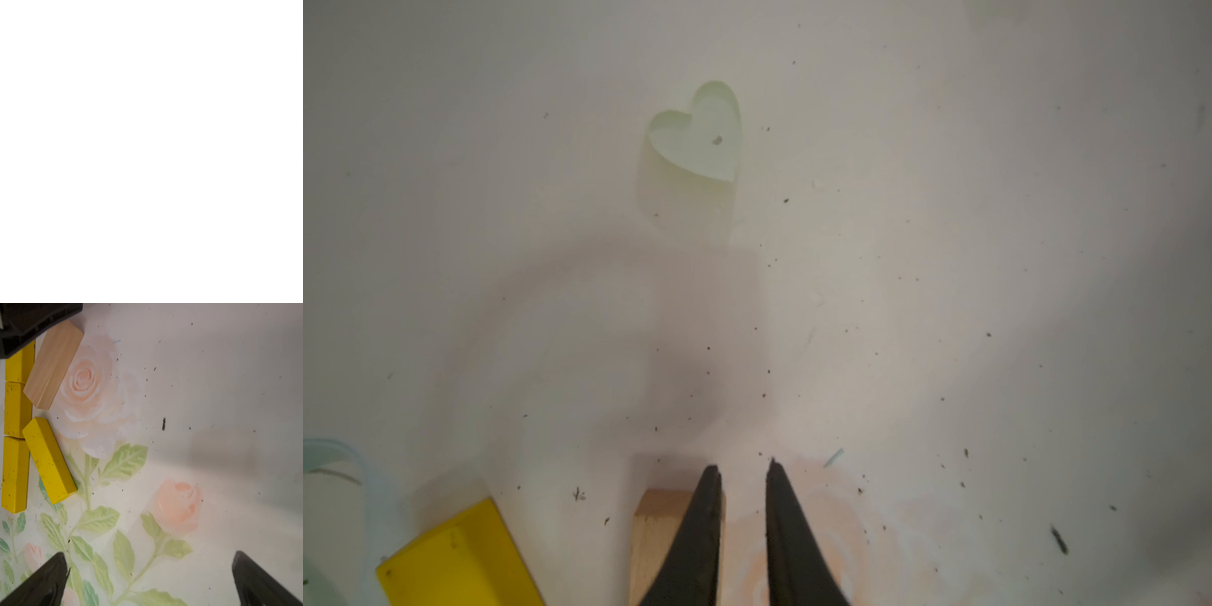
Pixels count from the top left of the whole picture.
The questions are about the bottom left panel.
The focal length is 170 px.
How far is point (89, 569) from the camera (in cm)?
20.3
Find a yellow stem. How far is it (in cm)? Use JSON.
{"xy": [14, 473], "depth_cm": 21.7}
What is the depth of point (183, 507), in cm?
15.2
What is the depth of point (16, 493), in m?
0.22
